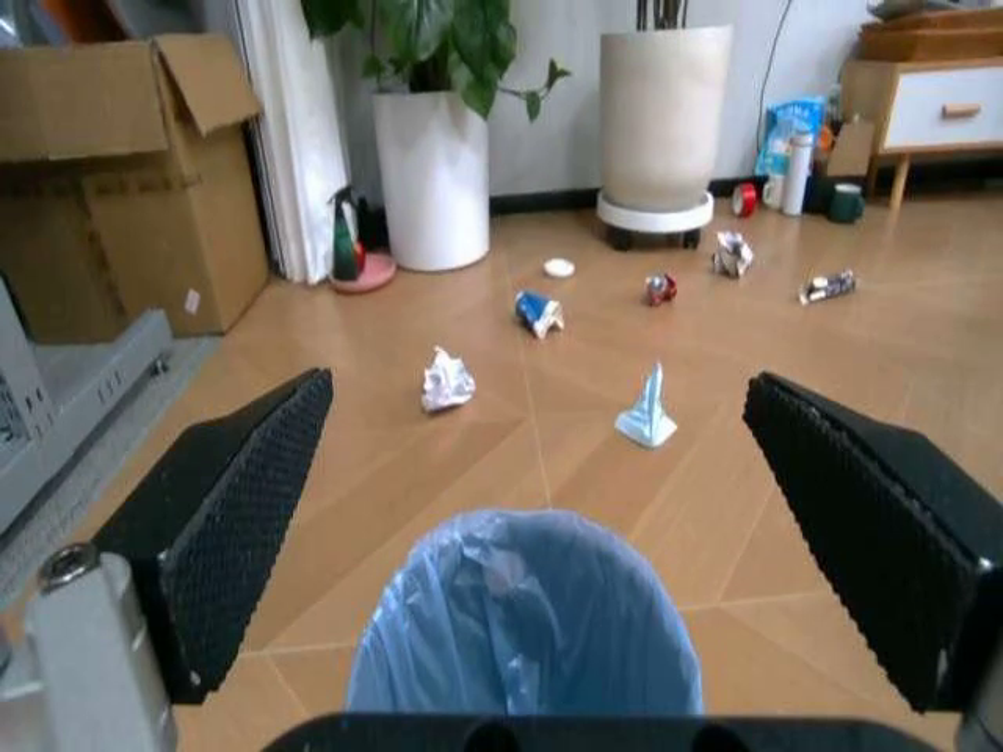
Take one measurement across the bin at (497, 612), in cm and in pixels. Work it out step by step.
True span ≈ 22.1 cm
Endpoints: (375, 612), (677, 612)
Span in the image = 677 - 375 = 302 px
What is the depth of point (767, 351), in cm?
116.9
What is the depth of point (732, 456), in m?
0.898
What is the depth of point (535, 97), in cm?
152.8
